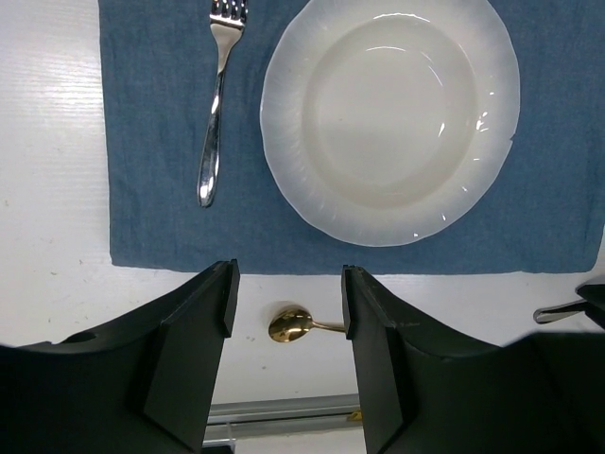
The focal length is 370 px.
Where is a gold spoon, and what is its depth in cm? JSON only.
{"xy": [293, 322], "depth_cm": 36.6}
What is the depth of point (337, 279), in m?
0.369
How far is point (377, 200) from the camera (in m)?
0.322
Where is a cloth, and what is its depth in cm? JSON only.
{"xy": [536, 222], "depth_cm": 37.3}
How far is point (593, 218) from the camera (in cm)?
37.0
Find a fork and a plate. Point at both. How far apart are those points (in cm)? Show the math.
Fork: at (228, 13), depth ≈ 27.2 cm
Plate: at (391, 101), depth ≈ 31.1 cm
Gap across the image ≈ 14.0 cm
Depth gap = 31.1 − 27.2 = 3.9 cm
Distance = √(gap across the image² + depth gap²) = √(14.0² + 3.9²) = 14.5 cm
